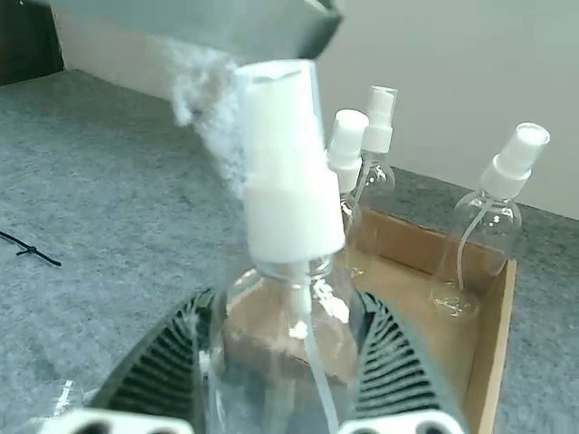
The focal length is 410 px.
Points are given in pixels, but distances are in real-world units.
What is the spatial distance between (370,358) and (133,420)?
0.050 meters

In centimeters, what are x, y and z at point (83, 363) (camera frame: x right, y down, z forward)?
(-13.2, 8.9, 25.0)

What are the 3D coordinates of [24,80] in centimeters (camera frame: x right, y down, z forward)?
(-42.7, -21.3, 63.4)

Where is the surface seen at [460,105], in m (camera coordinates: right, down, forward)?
(0.165, -0.115, 0.418)

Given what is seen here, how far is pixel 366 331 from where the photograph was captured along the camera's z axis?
10.2 centimetres

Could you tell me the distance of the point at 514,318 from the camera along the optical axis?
303 mm

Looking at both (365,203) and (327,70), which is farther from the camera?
(327,70)

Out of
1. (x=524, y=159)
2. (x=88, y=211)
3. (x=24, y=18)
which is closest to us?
(x=524, y=159)

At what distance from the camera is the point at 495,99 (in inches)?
15.77

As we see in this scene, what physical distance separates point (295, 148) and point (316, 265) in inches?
1.11

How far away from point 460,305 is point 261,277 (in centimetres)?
25.2

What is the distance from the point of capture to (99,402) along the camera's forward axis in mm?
76

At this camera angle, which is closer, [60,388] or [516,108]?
[60,388]

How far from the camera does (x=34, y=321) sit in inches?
10.67

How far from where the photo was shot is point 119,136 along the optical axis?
50.2cm

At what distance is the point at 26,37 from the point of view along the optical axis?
607 millimetres

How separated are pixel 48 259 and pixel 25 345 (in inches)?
3.11

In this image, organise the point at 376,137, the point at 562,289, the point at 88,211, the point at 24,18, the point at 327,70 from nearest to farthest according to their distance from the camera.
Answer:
1. the point at 376,137
2. the point at 562,289
3. the point at 88,211
4. the point at 327,70
5. the point at 24,18

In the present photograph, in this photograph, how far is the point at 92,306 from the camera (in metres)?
0.285

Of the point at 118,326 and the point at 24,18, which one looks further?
the point at 24,18

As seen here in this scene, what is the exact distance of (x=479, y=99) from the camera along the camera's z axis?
1.337 feet

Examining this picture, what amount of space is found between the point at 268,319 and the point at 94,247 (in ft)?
0.940

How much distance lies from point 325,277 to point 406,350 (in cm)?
2.5
